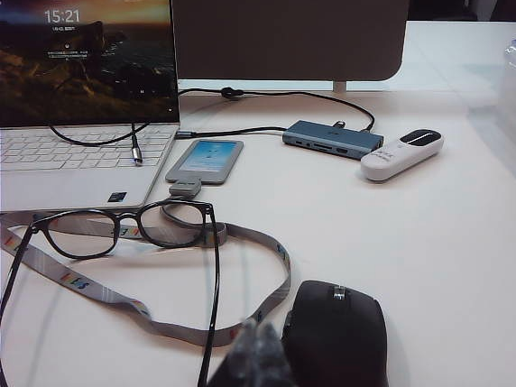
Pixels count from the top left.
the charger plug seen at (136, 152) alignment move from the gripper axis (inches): left: 7.3, down: 6.2
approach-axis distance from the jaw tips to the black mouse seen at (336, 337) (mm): 79
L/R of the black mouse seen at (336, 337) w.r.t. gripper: right
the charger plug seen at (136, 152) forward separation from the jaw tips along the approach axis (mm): 360
